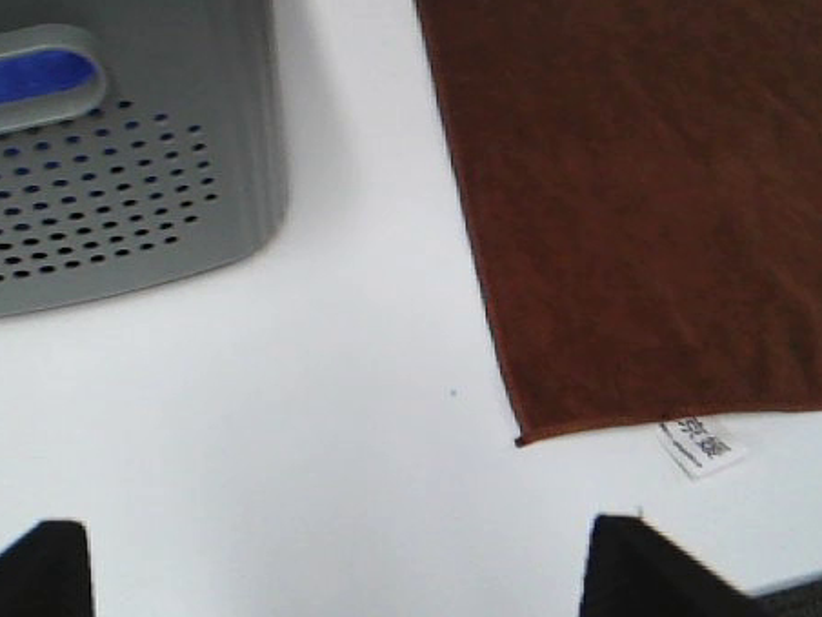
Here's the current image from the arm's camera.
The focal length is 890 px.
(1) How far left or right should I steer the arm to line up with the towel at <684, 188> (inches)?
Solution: Right by 6.7 in.
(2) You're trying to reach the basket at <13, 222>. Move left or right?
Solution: Left.
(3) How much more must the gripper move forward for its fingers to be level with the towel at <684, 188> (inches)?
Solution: Approximately 12.5 in.
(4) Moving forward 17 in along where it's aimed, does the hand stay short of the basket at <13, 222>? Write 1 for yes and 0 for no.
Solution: 0
